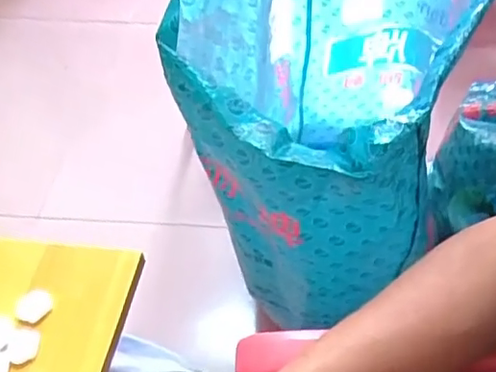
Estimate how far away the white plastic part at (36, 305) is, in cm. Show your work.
Opposite edges: (15, 307), (53, 307)
True size: about 2.8 cm
Apparent size = 53 - 15 = 38 px
Focal length: about 580 px
Depth = focal length * true size / apparent size = 580 * 2.8 / 38 = 42.7 cm
